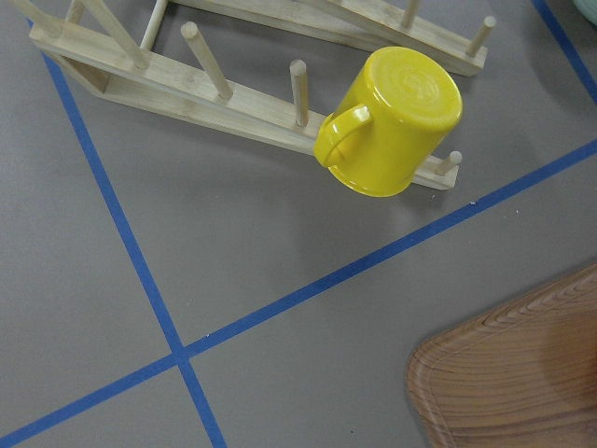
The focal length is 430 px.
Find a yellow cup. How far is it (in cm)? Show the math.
Position in the image: (401, 106)
Endpoints: (342, 181), (434, 62)
Span in pixels = √((434 − 342)² + (181 − 62)²) = 150 px
Real span ≈ 9.3 cm
Distance = focal length × real span ÷ span in pixels = 430 × 9.3 ÷ 150 = 26.7 cm
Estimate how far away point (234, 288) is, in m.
0.35
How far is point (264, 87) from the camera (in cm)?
36.9
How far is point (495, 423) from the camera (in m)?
0.32
